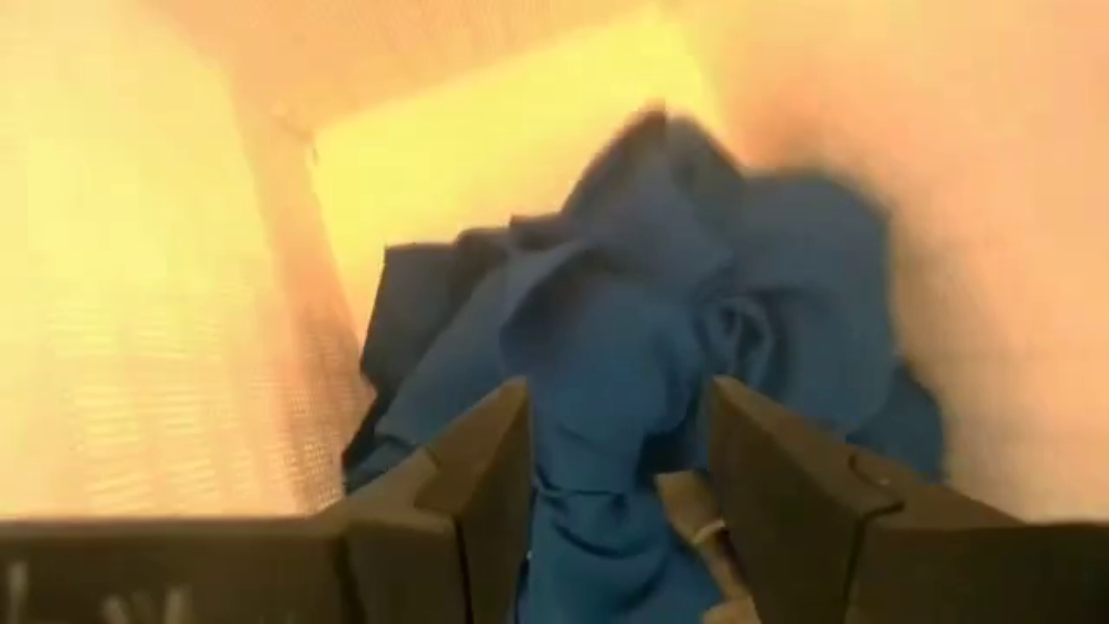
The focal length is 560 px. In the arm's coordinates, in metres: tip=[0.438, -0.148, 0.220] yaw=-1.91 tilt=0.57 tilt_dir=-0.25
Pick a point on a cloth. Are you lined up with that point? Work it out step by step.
Cloth: at (695, 297)
Where the gripper would land: (597, 418)
Error right in the image ≈ 0.037 m
Error up in the image ≈ 0.045 m
Image right, in the arm's axes = (cos(yaw), sin(yaw)) = (cos(-1.91), sin(-1.91)) = (-0.333, -0.943)
Image up, in the arm's axes = (-sin(yaw), cos(yaw)) = (0.943, -0.333)
Move = error right × image right + error up × image up = 0.037 × (-0.333, -0.943) + 0.045 × (0.943, -0.333) = (0.030, -0.050) m
New position = tip + move = (0.438, -0.148) + (0.030, -0.050) = (0.468, -0.198) m
Distance to move = √(0.030² + (-0.050)²) = 0.058 m
Lined up (within 0.02 m)? 0.058 ≥ 0.02, so no
